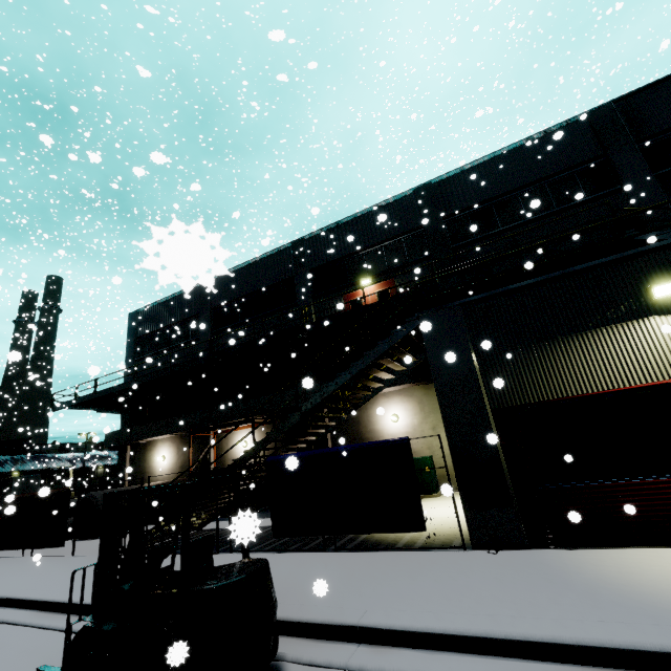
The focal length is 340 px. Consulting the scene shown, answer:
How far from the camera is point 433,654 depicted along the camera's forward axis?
3.69 m

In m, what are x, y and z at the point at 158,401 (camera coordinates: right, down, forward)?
(-12.48, 4.63, 23.70)

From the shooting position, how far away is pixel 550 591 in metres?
4.27

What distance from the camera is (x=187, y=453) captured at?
21344 millimetres

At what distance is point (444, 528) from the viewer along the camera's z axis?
853 cm

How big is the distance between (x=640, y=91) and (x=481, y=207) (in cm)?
757

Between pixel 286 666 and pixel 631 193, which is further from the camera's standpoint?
pixel 631 193

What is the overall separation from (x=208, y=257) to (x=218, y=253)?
0.02 metres

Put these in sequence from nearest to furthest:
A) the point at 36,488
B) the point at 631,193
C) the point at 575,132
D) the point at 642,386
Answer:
the point at 642,386
the point at 631,193
the point at 575,132
the point at 36,488

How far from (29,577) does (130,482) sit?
613 inches

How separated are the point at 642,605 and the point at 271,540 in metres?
8.78

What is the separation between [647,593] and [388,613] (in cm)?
303

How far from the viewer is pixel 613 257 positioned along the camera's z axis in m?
6.55

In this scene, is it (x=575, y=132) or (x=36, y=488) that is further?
(x=36, y=488)

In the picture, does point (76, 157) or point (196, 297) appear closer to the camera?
point (76, 157)

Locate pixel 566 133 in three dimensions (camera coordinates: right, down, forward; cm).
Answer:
(1070, -934, 1552)

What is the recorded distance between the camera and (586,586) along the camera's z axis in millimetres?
4289

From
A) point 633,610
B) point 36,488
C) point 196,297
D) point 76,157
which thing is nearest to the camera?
point 76,157

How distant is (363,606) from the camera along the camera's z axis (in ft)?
15.1

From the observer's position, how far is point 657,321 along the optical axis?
624 cm

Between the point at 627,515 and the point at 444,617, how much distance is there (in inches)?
165

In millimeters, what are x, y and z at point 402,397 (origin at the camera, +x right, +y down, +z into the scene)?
(3184, 2984, 16047)

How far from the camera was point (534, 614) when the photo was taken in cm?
382
